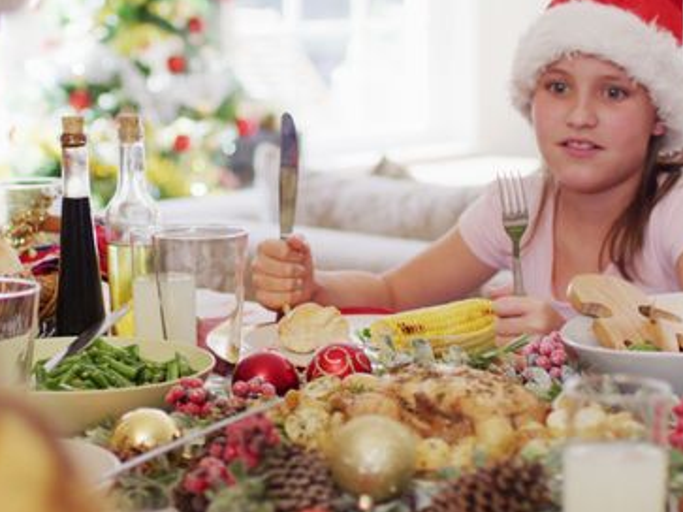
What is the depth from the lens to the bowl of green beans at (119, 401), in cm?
142.7
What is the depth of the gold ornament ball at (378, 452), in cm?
108.1
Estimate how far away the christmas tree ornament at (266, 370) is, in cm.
144.1
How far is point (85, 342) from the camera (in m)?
1.527
